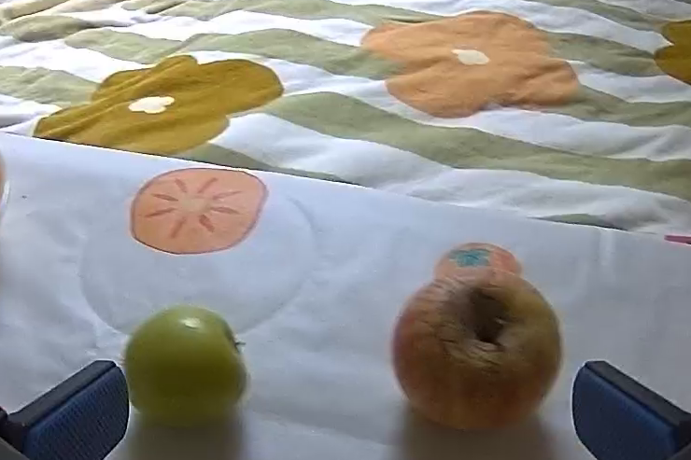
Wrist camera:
Suppose the arm on whichever side of the frame is closer handles the green apple at [182, 364]. Is that the left-side arm?

yes

If some code reports x(the large wrinkled brown apple at [477, 347]) > x(the green apple at [182, 364]) for this photo, which way across the image, right or left, does its x-axis run?

right

